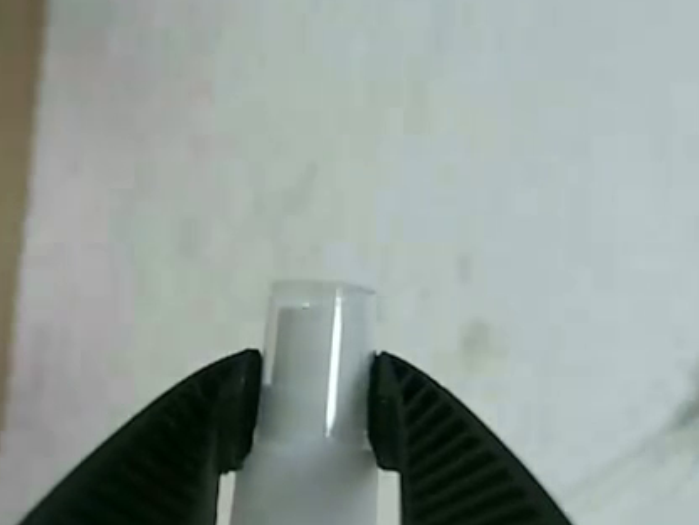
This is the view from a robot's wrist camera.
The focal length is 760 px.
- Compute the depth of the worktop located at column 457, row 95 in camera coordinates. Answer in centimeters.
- Depth: 24.5 centimeters.
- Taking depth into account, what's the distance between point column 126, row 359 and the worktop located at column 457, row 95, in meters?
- About 0.135 meters.
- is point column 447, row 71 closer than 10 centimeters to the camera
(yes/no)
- no
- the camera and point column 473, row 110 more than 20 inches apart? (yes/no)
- no
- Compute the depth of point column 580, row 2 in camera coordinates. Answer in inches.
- It's 9.7 inches away.
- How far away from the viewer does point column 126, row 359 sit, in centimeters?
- Approximately 23.9 centimeters.
